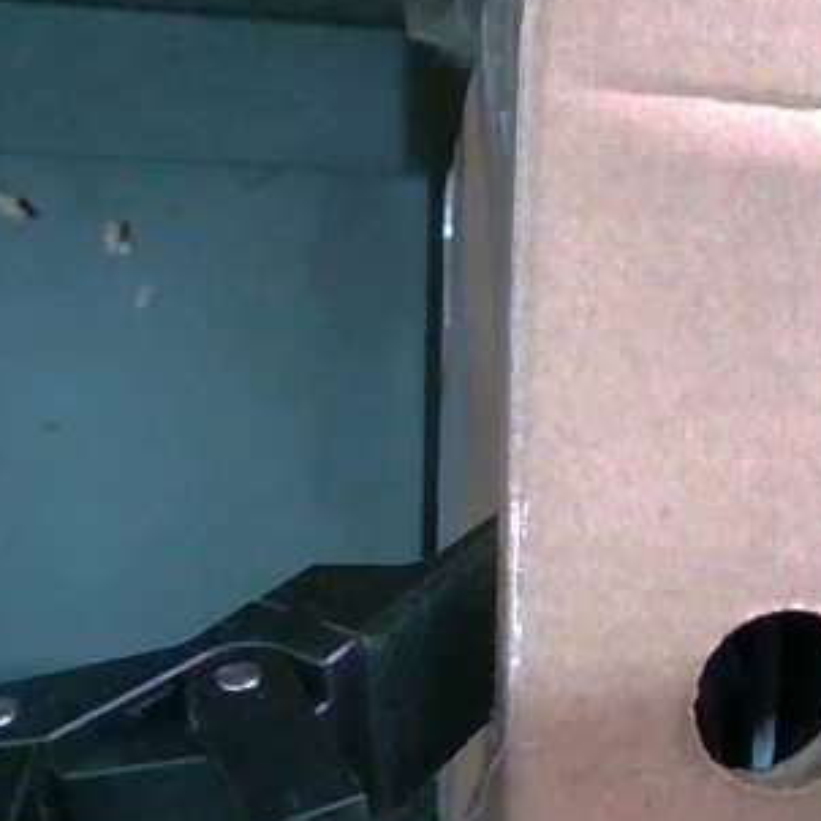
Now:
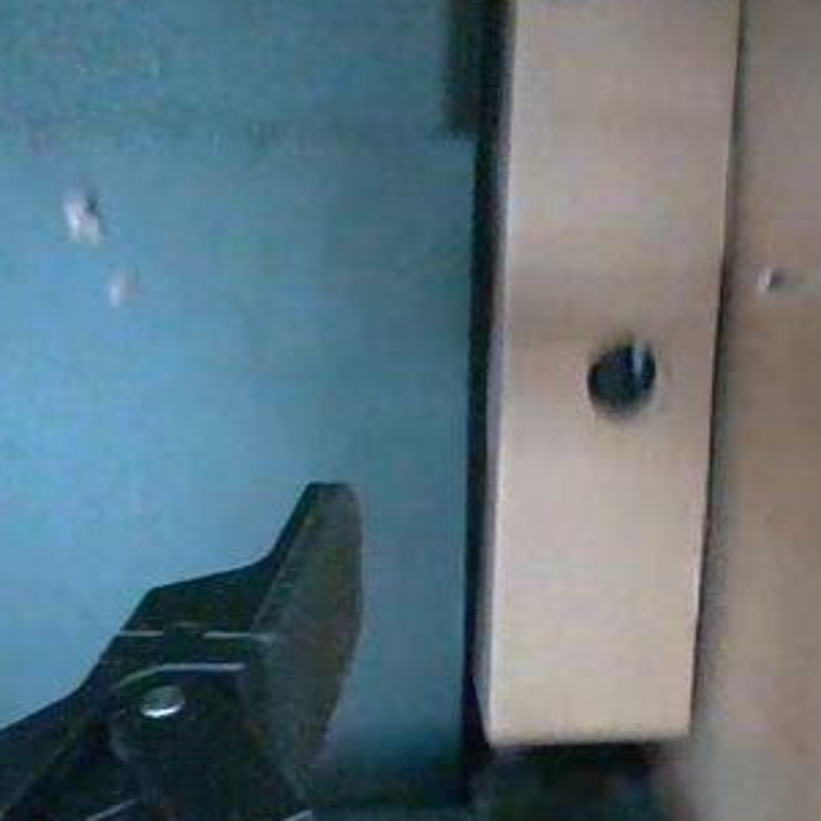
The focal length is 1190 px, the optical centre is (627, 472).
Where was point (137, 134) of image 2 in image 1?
[161, 174]
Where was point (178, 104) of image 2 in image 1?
[194, 149]
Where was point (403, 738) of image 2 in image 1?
hidden
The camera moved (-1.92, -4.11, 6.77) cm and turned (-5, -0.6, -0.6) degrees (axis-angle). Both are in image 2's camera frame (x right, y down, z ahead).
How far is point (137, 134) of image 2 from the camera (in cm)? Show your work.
In image 1: (161, 174)
Lens distortion: small
Corrected for the turn = (161, 174) rotated by (5, 0.6, 0.6) degrees = (167, 57)
Disparity in y = 57 − 134 = -77 px
Pixels from centre = 57 − 472 = -415 px
Depth = (focal length × move down − pixels from centre × move ahead) / disparity = (1190 × (-4.11) − (-415) × 6.77) / (-77) = (-4890.9 − (-2809.55)) / (-77) = -2081.35 / (-77) = 27.0 cm
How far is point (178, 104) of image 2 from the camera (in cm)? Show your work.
In image 1: (194, 149)
Lens distortion: small
Corrected for the turn = (194, 149) rotated by (5, 0.6, 0.6) degrees = (200, 31)
Disparity in y = 31 − 104 = -73 px
Pixels from centre = 31 − 472 = -441 px
Depth = (focal length × move down − pixels from centre × move ahead) / disparity = (1190 × (-4.11) − (-441) × 6.77) / (-73) = (-4890.9 − (-2985.57)) / (-73) = -1905.33 / (-73) = 26.1 cm
